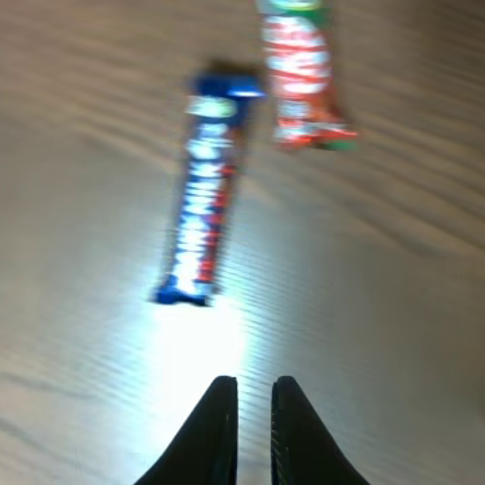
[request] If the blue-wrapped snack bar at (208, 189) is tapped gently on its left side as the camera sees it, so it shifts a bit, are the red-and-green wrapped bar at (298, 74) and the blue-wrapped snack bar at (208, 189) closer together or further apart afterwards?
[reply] closer together
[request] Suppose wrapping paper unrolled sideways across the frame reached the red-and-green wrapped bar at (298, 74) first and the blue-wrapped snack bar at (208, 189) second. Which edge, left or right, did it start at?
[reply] right
